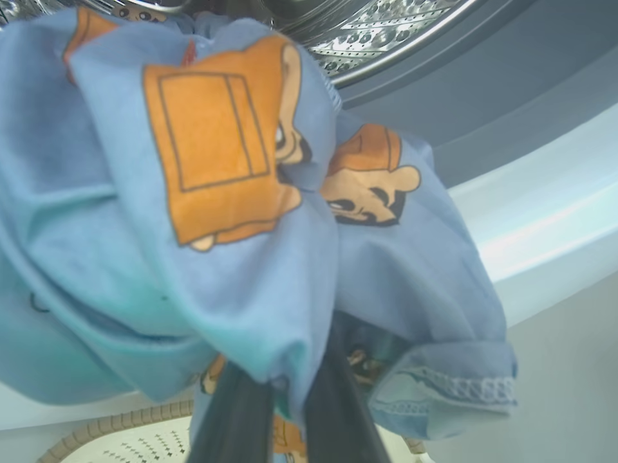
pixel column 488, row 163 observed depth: 134 millimeters
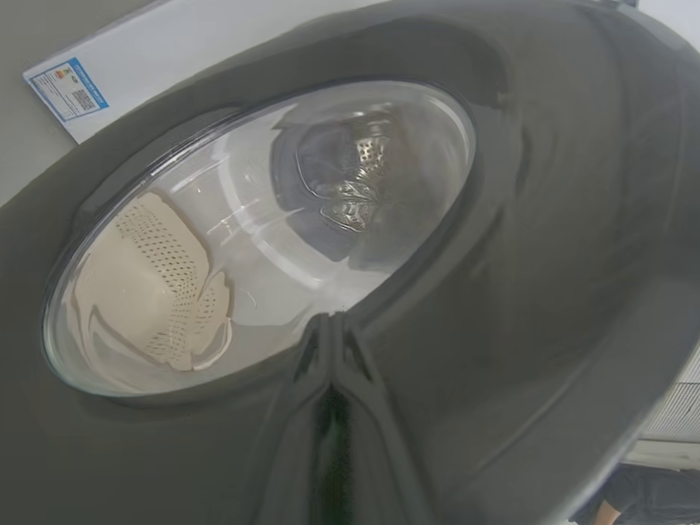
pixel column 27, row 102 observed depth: 502 millimeters
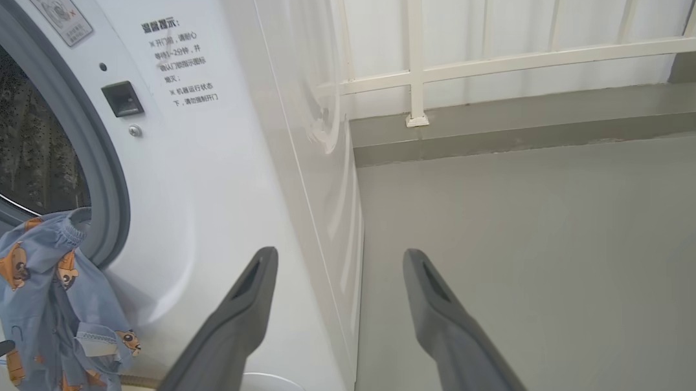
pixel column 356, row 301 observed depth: 513 millimeters
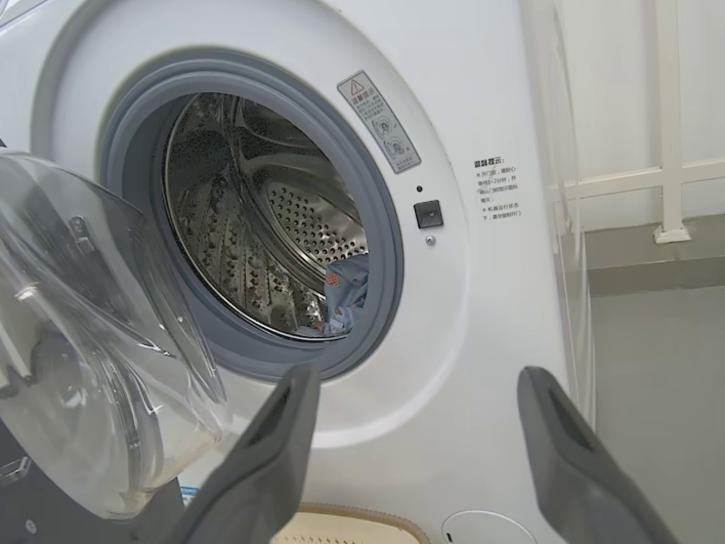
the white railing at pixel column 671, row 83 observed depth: 920 millimeters
